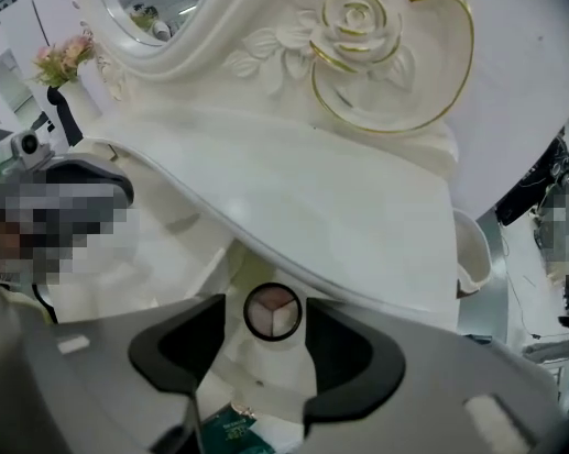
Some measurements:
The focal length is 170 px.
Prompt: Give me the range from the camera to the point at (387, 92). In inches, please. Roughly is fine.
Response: Roughly 4 inches.

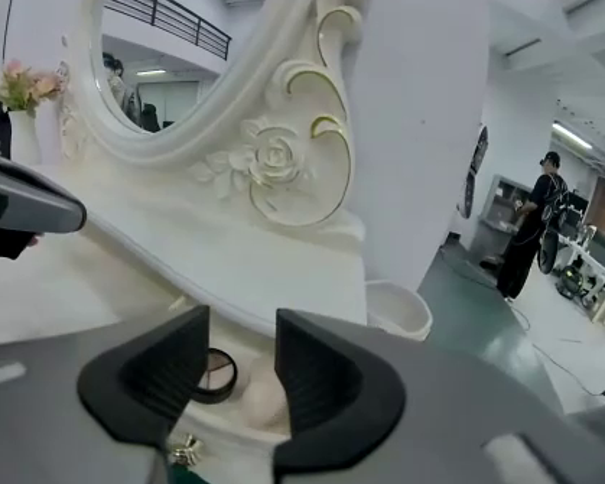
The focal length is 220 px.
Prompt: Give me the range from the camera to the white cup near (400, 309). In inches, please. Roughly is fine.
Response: Roughly 11 inches.

